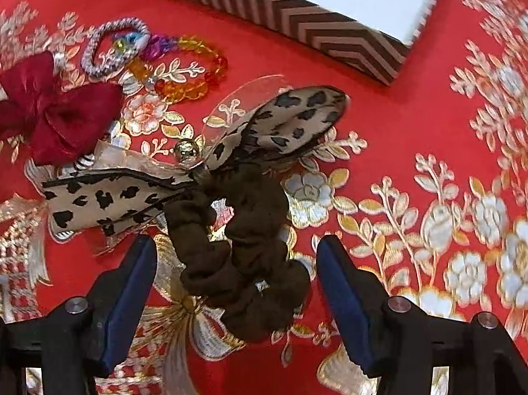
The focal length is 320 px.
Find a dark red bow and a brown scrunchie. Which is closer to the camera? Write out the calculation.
Dark red bow: pixel (62, 127), depth ≈ 17.0 cm
Brown scrunchie: pixel (224, 273), depth ≈ 12.4 cm
Comparison: 12.4 < 17.0
Closer to the camera: brown scrunchie
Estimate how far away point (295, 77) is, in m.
0.181
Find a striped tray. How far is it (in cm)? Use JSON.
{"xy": [334, 34], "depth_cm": 16.1}
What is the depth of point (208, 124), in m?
0.176
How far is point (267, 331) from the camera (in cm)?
12.3
